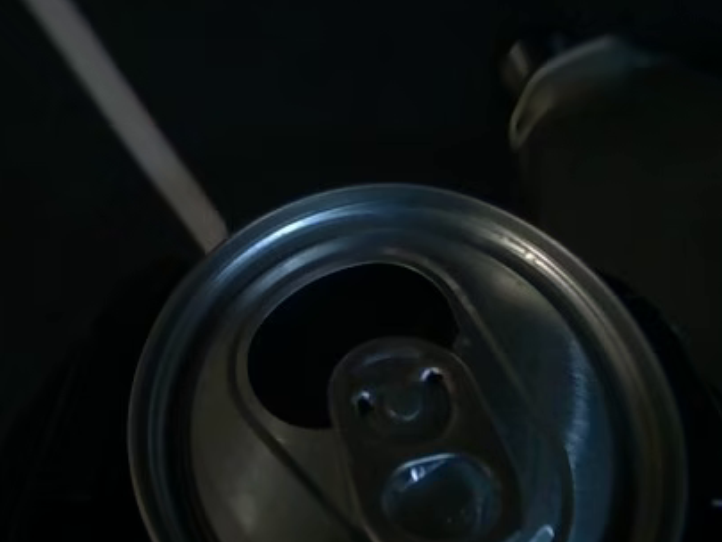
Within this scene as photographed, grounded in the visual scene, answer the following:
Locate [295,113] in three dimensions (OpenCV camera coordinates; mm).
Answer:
(-46, -110, 488)

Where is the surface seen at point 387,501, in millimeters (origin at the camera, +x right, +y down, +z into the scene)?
(2, 22, 70)

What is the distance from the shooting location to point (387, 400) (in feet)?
0.247

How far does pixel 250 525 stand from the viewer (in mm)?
71

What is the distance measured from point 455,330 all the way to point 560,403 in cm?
1.4

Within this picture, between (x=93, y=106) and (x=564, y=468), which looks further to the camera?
(x=93, y=106)

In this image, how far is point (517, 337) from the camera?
7.9 cm

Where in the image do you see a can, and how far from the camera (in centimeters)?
[410, 423], 7.4 centimeters

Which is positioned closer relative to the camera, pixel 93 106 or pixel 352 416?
pixel 352 416

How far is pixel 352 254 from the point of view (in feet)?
0.280

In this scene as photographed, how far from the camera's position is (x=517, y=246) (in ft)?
0.272

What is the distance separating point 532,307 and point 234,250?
0.112 ft

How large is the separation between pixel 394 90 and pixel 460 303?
1.341 ft

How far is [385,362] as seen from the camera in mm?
76

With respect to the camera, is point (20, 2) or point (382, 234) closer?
point (382, 234)

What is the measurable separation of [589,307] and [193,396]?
4.4 centimetres

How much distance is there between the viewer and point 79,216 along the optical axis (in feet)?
1.699

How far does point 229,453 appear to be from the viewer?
7.3cm
